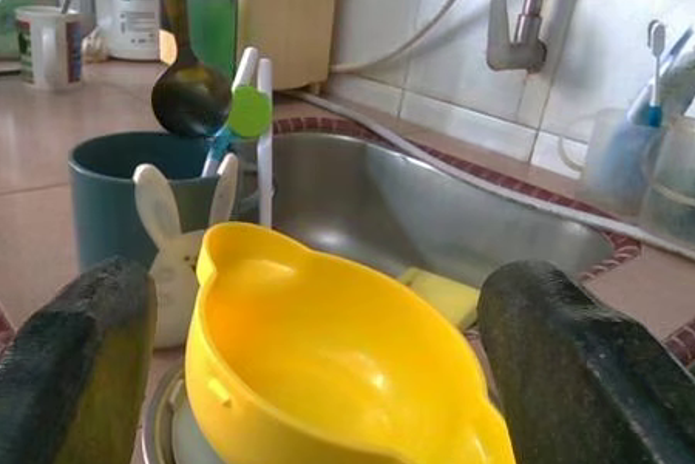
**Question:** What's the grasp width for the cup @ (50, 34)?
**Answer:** From the image, the width of the cup @ (50, 34) is estimated at 7.3 centimeters.

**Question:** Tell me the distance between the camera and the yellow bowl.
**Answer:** Measured from the camera, the yellow bowl is 25.8 centimeters away.

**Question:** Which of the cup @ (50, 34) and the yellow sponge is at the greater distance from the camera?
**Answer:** Looking at the cup @ (50, 34) and the yellow sponge, the one further back is the cup.

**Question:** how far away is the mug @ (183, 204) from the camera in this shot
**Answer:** The camera sees the mug @ (183, 204) at a depth of 27.9 centimeters.

